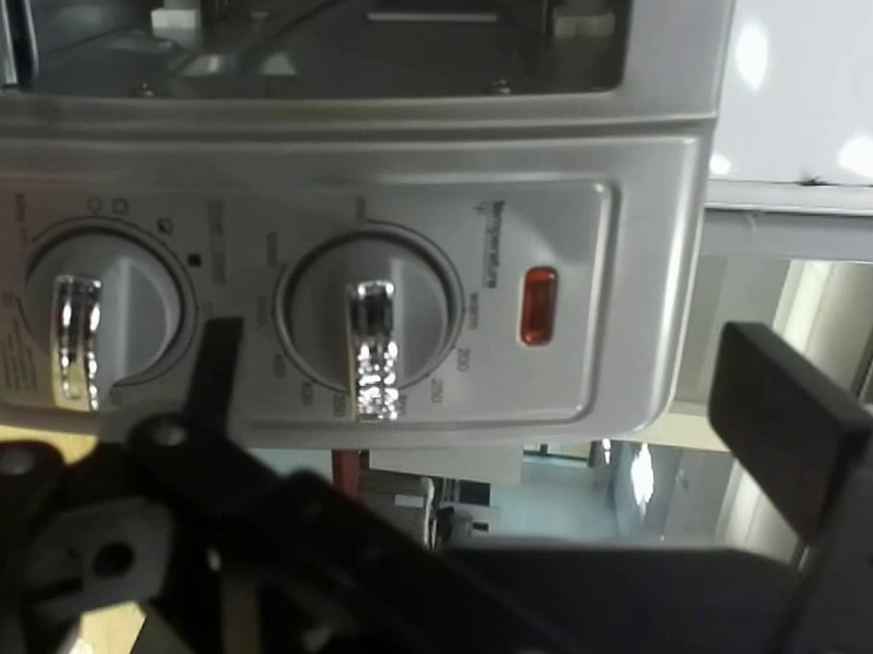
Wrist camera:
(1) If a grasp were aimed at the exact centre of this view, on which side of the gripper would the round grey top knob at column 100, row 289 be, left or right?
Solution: left
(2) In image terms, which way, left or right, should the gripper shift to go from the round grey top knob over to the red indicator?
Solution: right
